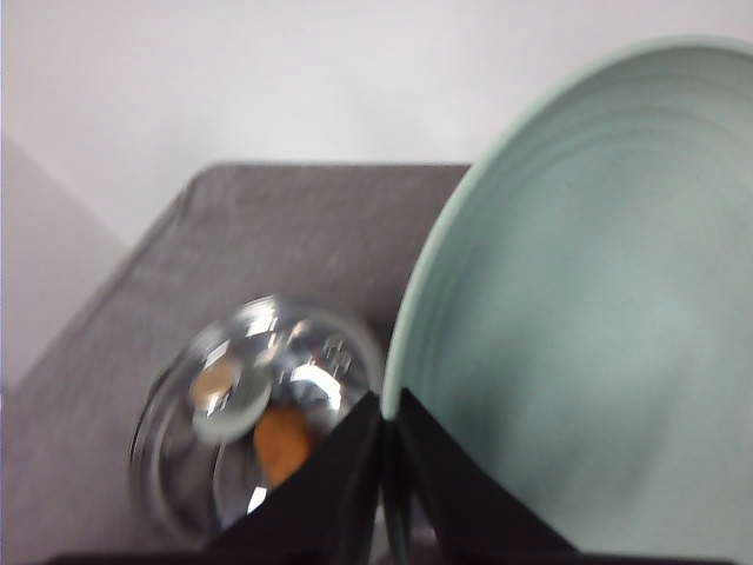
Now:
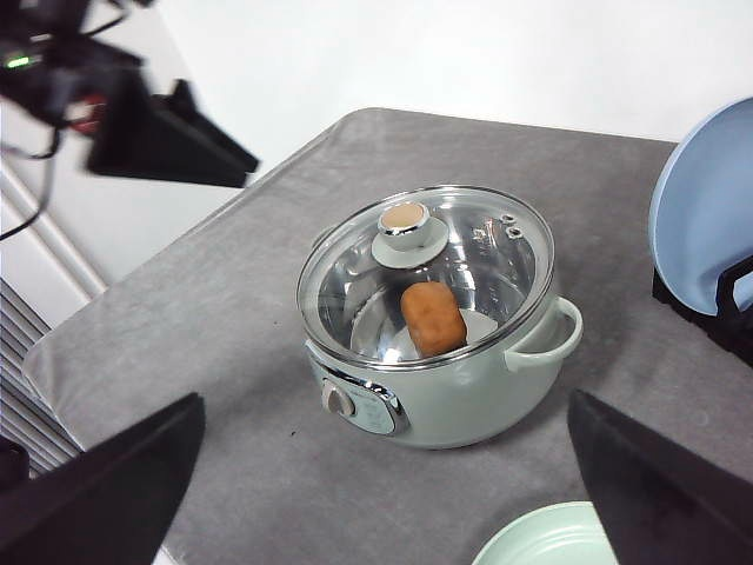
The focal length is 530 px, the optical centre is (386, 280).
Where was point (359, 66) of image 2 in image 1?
[192, 124]
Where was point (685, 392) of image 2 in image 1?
hidden
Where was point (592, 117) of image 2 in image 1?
[432, 149]
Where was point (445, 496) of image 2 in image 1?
out of view
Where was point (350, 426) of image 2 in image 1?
out of view
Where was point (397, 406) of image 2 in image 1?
out of view
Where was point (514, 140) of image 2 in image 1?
[364, 184]
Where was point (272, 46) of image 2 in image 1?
[97, 114]
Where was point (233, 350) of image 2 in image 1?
[105, 506]
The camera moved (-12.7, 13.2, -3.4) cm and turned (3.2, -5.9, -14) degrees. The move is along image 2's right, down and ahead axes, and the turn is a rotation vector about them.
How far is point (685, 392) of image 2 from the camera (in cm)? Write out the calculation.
In image 1: hidden, so can't triangulate
Depth by eye ≈ 48.0 cm
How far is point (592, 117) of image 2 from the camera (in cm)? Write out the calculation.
In image 1: (432, 149)
Lens distortion: small
Corrected for the turn = (432, 149) rotated by (-3.2, 5.9, 14) degrees = (513, 199)
Disparity in y = 199 - 117 = 82 px
Pixels from centre = 199 - 280 = -81 px
Depth = (focal length · move down - pixels from centre · move ahead) / disparity = (530 · 13.2 - (-81) · (-3.4)) / 82 = (6996 - 275.4) / 82 = 6720.6 / 82 = 82.0 cm
